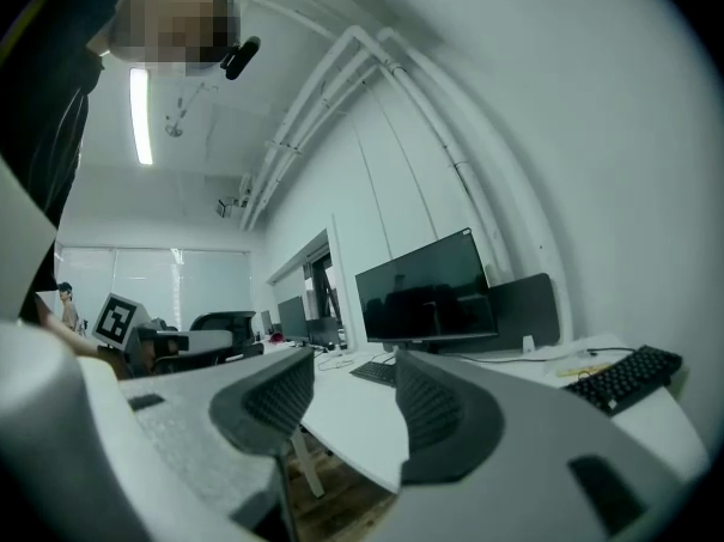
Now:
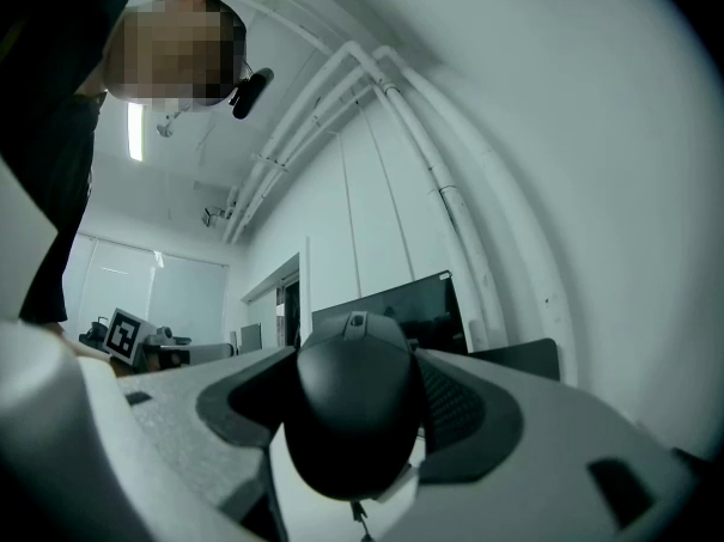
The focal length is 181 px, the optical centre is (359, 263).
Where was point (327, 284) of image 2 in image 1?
[358, 252]
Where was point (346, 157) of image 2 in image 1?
[360, 135]
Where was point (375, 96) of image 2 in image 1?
[381, 75]
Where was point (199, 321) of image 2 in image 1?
[227, 307]
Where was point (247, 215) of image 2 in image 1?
[263, 201]
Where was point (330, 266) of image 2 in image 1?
[360, 236]
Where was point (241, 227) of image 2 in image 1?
[257, 213]
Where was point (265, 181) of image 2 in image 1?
[278, 165]
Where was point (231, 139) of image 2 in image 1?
[237, 129]
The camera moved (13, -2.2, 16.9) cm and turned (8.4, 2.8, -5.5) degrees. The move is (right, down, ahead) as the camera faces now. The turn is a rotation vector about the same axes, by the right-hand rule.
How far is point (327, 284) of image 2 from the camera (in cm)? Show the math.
In image 1: (358, 252)
Lens distortion: small
Without the rotation = (358, 252) rotated by (-8.4, -2.8, 5.5) degrees = (349, 278)
Disparity in x = 349 − 327 = 22 px
Pixels from centre = 349 − 359 = -10 px
Depth = (focal length × move right − pixels from centre × move ahead) ÷ disparity = (181 × 13 − (-10) × 16.9) ÷ 22 = (2353 − (-169)) ÷ 22 = 2522 ÷ 22 = 114.6 cm
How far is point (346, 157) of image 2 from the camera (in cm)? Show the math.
In image 1: (360, 135)
Lens distortion: too large to triangulate
Depth ≈ 127.6 cm
